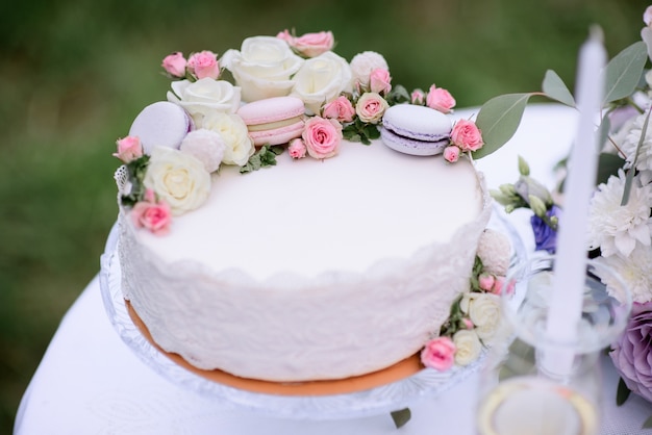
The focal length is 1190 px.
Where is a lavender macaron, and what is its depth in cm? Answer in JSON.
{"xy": [416, 129], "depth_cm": 81.5}
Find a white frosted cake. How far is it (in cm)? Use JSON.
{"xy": [291, 238], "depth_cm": 74.8}
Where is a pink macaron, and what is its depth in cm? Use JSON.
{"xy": [274, 120], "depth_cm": 83.2}
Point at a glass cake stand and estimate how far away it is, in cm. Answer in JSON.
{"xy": [281, 401], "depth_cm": 73.6}
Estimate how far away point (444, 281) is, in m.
0.75
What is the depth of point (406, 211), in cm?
77.1
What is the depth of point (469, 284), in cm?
78.3
